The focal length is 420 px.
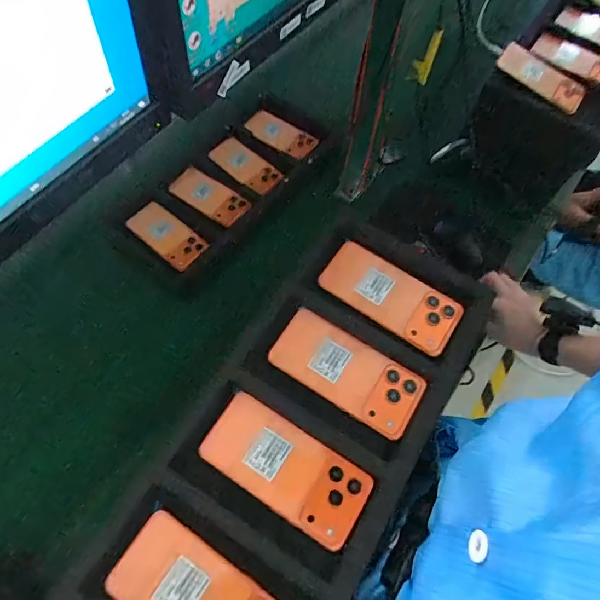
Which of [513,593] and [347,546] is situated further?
[347,546]

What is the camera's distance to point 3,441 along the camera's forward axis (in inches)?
24.72

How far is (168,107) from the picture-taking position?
34.1 centimetres

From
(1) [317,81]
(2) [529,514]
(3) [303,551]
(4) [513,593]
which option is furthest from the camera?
(1) [317,81]

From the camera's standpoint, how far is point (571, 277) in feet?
3.087

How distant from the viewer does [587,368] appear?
1.815 feet

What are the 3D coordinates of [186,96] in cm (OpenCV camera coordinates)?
(-9.0, -16.3, 33.5)

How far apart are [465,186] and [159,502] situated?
766 millimetres

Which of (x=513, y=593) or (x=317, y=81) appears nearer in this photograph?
(x=513, y=593)

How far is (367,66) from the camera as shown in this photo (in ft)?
1.999

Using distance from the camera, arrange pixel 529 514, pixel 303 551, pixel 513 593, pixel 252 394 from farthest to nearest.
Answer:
pixel 252 394 → pixel 303 551 → pixel 529 514 → pixel 513 593

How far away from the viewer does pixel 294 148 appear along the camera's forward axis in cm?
88.7

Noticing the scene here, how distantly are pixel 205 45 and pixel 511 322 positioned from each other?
21.29 inches

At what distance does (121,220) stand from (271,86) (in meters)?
0.377

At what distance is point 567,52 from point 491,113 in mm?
150

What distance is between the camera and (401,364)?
1.497 feet

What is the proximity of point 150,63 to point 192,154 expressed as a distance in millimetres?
543

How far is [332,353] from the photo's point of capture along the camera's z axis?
0.460 m

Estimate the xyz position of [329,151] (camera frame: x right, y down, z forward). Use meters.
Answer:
(0.063, -0.312, 0.879)

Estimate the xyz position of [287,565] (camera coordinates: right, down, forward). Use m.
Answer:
(-0.011, 0.241, 0.380)

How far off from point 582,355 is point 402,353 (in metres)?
0.278

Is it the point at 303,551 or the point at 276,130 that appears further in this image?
the point at 276,130

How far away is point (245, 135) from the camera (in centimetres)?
87.8
